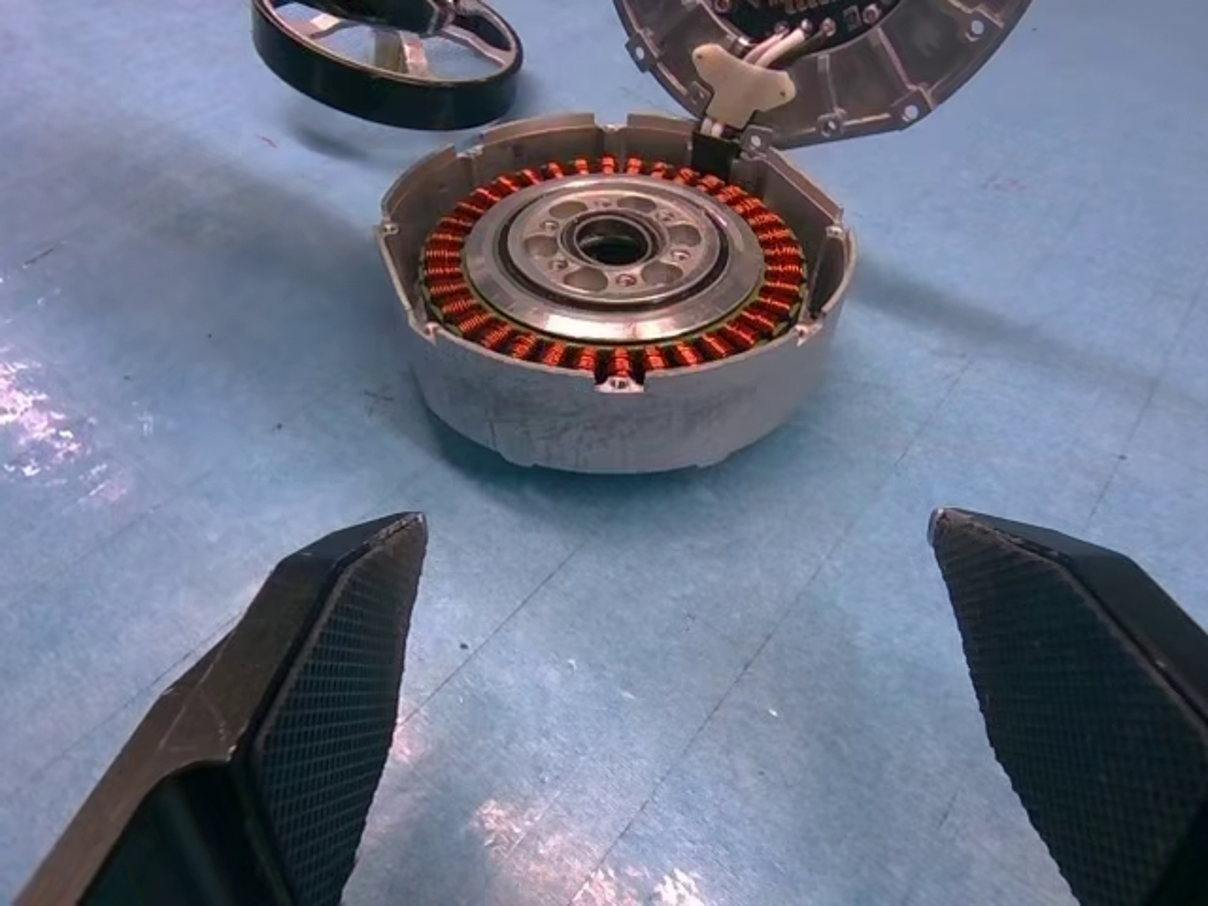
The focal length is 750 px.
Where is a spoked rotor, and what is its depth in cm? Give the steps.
Location: (387, 99)
Endpoints: (265, 66), (521, 66)
Size in pixels = 521 - 265 = 256 px
Real size ≈ 7.9 cm
Distance from the camera = focal length · real size / size in pixels = 750 · 7.9 / 256 = 23.1 cm
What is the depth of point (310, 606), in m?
0.069
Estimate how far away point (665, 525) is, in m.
0.144
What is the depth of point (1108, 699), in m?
0.067
